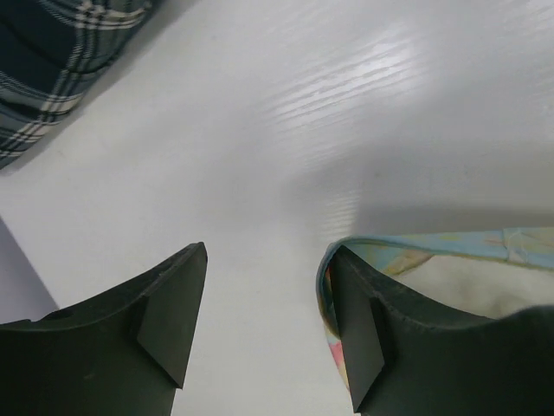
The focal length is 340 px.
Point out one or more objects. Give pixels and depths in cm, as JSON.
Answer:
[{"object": "pastel flower-print skirt", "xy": [450, 251], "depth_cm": 17.7}, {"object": "plaid skirt", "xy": [52, 70], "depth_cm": 19.6}]

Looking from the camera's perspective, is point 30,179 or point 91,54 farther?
point 30,179

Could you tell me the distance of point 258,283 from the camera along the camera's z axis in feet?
0.84

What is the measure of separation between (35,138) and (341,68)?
0.785 feet

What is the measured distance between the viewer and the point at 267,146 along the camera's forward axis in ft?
0.69

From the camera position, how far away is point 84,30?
172 millimetres

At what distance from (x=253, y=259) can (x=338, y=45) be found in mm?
151

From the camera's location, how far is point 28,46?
0.610ft

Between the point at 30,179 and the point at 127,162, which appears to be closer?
the point at 127,162

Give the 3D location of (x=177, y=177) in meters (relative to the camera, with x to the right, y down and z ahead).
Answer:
(-0.074, -0.026, 0.247)

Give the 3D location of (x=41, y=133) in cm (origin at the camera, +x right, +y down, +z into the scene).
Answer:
(-18.3, -6.1, 25.7)

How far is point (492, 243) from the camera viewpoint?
0.556 feet

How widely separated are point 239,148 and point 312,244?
0.08 metres

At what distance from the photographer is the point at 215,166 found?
230 millimetres

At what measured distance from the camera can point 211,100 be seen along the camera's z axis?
0.21 metres

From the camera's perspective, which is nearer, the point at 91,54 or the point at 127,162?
the point at 91,54

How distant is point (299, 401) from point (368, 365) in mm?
247

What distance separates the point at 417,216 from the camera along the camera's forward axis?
0.19 meters
